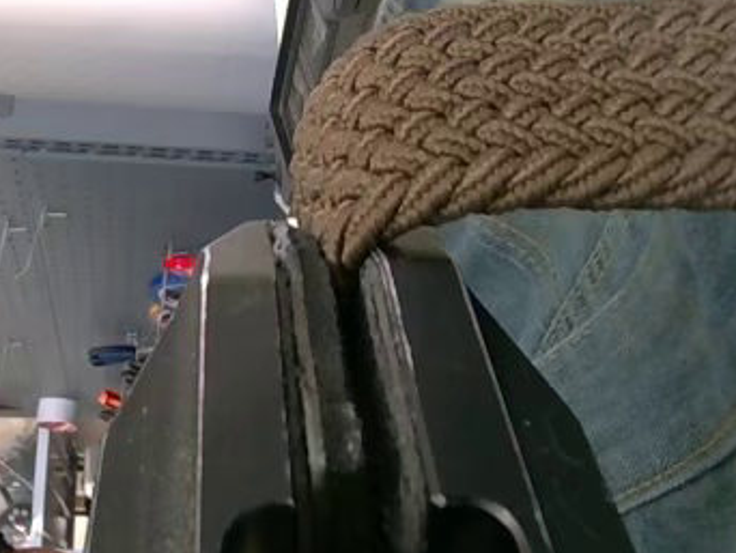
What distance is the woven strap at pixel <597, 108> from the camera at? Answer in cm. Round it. That's 8 cm.
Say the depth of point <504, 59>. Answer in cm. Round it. 8 cm or so.
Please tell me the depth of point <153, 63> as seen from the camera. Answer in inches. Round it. 36 in.
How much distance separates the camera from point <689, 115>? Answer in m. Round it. Depth: 0.09 m.
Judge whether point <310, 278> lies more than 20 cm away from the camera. No.
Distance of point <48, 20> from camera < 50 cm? No.
